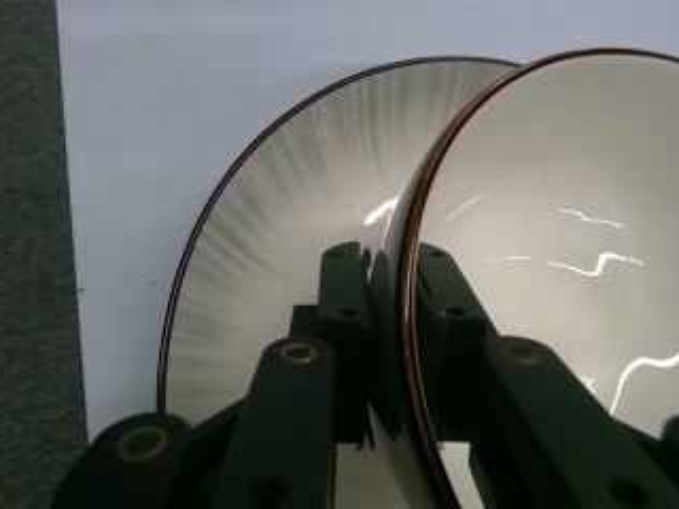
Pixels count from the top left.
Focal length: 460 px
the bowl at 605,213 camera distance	12.2 centimetres
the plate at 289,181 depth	13.6 centimetres
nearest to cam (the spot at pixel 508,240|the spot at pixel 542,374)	the spot at pixel 542,374
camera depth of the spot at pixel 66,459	68.9 centimetres
